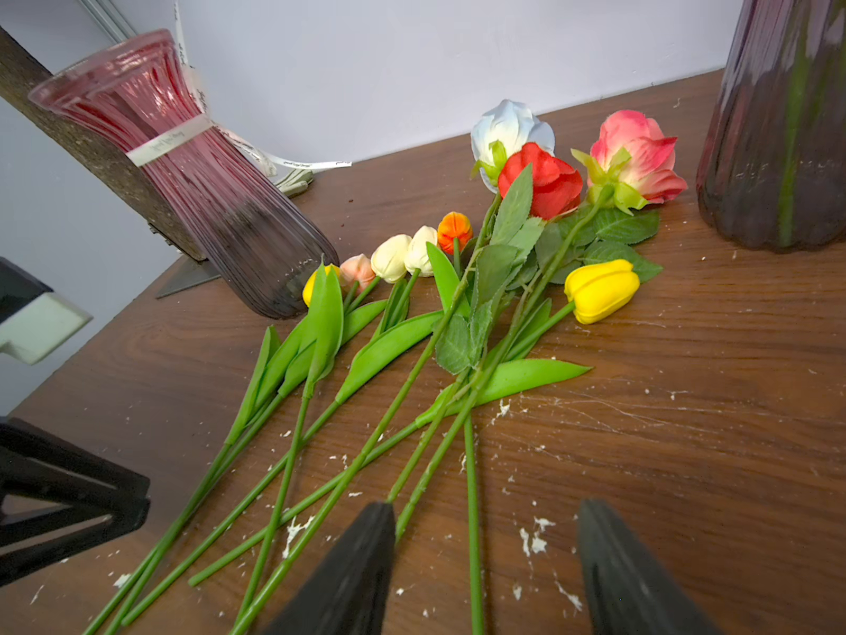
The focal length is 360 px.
sideways offset of the orange tulip @ (456, 226) from fingertips: 1.4 cm to the left
sideways offset of the leafy rose stem @ (350, 472) from fingertips: 7.5 cm to the left
sideways offset of the yellow tulip @ (600, 287) from fingertips: 8.0 cm to the right
the orange tulip @ (456, 226) forward separation from the gripper tips along the tool axis: 26.3 cm
depth at the yellow tulip @ (600, 287): 22.0 cm
the leafy rose stem @ (350, 472) camera depth: 22.0 cm
